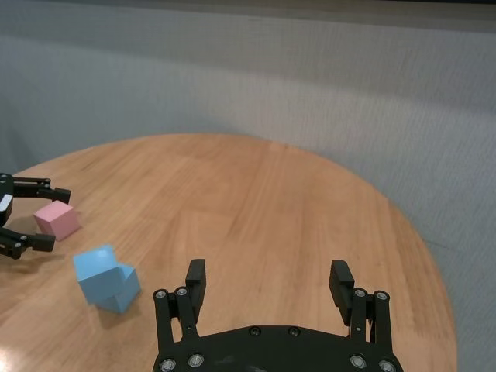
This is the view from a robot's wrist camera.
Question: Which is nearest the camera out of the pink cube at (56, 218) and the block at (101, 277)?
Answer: the block

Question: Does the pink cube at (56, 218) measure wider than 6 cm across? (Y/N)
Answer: N

